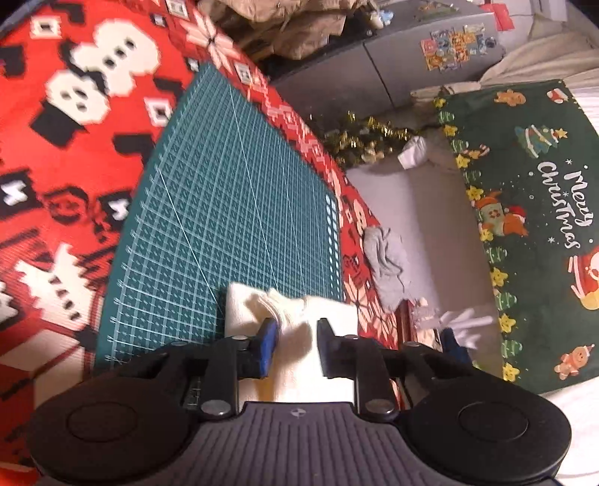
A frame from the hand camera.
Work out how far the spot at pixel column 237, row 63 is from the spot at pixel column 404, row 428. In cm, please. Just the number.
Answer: 37.6
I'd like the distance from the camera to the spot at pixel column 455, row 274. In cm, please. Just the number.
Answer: 107.2
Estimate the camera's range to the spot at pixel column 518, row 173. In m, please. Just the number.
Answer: 0.877
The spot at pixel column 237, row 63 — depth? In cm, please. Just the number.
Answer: 27.7
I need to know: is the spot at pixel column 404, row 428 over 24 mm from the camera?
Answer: yes
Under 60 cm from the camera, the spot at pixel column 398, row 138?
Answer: no
